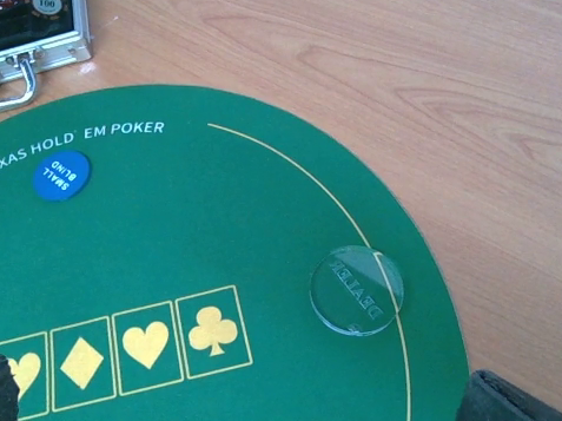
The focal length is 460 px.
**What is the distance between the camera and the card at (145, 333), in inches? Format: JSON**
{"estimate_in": 12.3}

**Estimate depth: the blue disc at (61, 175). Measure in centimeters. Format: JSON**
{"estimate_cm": 37.8}

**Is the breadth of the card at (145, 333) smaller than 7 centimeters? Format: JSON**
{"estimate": true}

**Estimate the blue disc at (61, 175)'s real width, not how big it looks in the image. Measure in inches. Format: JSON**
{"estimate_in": 1.9}

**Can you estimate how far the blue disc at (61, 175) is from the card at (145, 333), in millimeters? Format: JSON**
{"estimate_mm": 155}

